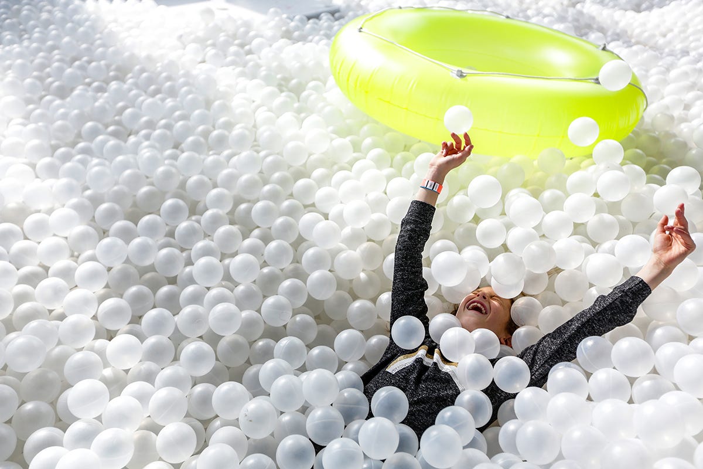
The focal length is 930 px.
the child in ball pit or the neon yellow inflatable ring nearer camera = child in ball pit
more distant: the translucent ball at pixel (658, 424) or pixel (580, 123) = pixel (580, 123)
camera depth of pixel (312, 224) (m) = 2.08
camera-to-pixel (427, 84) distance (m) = 2.22
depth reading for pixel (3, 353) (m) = 1.79
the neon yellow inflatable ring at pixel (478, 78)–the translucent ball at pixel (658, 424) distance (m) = 1.00
